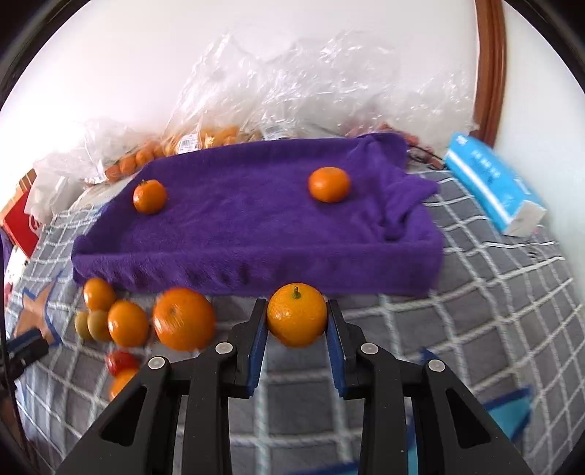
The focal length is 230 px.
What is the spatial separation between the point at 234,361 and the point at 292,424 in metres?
0.06

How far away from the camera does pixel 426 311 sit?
5.32 inches

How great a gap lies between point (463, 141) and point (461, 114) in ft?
0.45

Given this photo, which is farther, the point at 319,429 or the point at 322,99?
the point at 322,99

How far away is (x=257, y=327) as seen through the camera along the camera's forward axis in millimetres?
91

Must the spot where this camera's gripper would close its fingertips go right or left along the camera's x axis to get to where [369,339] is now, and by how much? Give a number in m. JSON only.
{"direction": "right", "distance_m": 0.044}

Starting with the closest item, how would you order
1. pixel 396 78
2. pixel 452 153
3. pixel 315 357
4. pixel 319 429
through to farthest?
pixel 319 429 → pixel 315 357 → pixel 396 78 → pixel 452 153

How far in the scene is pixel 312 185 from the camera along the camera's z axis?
21.5 centimetres

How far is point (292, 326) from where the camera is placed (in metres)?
0.10

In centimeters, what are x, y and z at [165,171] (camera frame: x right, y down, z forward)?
(-18.9, -11.1, 26.9)

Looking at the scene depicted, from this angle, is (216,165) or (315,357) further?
(216,165)

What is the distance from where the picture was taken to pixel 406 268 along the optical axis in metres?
0.14

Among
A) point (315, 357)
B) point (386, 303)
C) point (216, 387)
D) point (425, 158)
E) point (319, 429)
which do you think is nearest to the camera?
point (216, 387)

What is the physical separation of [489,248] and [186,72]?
56.7 centimetres

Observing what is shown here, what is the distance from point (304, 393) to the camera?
0.348 ft

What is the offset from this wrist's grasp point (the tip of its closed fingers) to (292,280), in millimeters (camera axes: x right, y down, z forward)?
(-4, -17, 14)

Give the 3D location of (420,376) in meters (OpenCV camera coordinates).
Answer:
(0.045, 0.046, 0.063)

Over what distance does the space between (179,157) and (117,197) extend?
0.11 metres

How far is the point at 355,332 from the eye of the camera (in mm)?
90

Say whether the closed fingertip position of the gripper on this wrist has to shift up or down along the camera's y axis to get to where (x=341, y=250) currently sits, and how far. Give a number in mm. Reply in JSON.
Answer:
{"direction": "up", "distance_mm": 36}

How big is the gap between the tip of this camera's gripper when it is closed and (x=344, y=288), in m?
0.04

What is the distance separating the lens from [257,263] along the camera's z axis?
5.33 inches

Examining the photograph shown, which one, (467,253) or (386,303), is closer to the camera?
(386,303)

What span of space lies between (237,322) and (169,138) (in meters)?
0.39

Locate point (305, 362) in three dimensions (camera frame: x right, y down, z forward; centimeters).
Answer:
(0.5, 6.6, 11.9)

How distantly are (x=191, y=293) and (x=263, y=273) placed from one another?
48 mm

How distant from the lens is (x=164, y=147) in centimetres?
35.5
